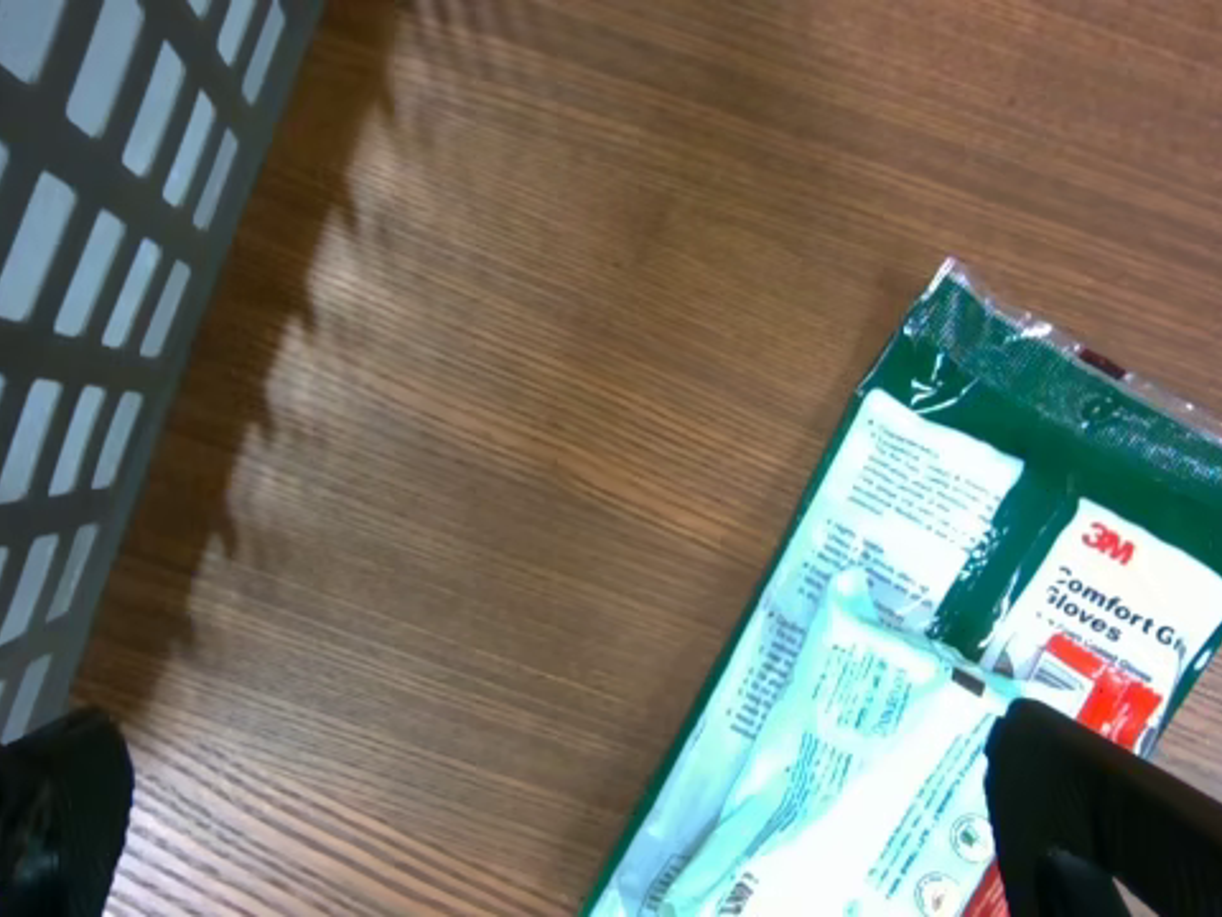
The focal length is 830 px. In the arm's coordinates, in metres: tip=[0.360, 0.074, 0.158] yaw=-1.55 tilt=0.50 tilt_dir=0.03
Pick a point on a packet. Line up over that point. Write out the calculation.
Packet: at (1052, 518)
Going straight down, the gripper lands at: (558, 588)
Offset right in the image ≈ 0.152 m
Offset up in the image ≈ 0.025 m
Image right, in the arm's axes = (cos(yaw), sin(yaw)) = (cos(-1.55), sin(-1.55)) = (0.021, -1.000)
Image up, in the arm's axes = (-sin(yaw), cos(yaw)) = (1.000, 0.021)
Move = offset right × image right + offset up × image up = 0.152 × (0.021, -1.000) + 0.025 × (1.000, 0.021) = (0.028, -0.151) m
New position = tip + move = (0.360, 0.074) + (0.028, -0.151) = (0.388, -0.077) m
Length of the move = √(0.028² + (-0.151)²) = 0.154 m
Lined up before the move (within 0.02 m)? 0.154 ≥ 0.02, so no
